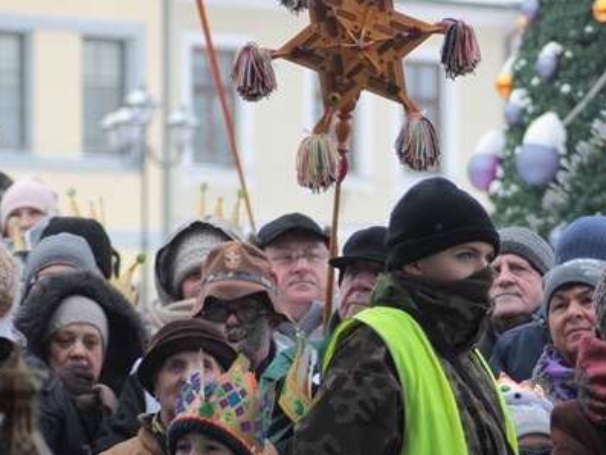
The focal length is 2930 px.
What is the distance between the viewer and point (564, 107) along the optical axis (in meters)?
16.9

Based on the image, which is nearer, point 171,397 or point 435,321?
point 435,321

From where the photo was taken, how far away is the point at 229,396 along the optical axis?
759 cm

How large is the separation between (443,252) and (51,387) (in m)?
2.77

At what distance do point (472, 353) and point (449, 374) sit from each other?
15.5 inches

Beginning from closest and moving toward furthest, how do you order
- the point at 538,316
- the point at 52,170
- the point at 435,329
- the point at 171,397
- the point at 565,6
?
the point at 435,329 < the point at 171,397 < the point at 538,316 < the point at 565,6 < the point at 52,170

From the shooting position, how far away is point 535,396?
26.9 feet

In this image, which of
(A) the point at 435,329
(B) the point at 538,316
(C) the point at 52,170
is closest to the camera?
(A) the point at 435,329

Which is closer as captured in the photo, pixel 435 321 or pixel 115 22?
pixel 435 321

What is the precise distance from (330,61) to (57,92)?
43153 millimetres

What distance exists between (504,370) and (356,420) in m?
3.83

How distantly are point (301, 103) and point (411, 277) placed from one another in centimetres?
4528

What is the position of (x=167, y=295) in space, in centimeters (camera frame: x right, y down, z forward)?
(-52, 26, 1114)

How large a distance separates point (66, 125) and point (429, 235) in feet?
146

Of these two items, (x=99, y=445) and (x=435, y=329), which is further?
(x=99, y=445)

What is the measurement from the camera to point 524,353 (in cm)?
972

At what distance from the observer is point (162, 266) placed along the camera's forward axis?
11.2 meters

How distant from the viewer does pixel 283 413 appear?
882 centimetres

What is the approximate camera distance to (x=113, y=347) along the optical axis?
10280mm

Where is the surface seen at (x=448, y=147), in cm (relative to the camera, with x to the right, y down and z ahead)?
(264, -146, 5342)

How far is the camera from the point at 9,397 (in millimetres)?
3499

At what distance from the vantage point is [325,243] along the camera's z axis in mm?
11292

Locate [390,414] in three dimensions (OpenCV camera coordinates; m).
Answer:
(0.18, 0.39, 6.10)
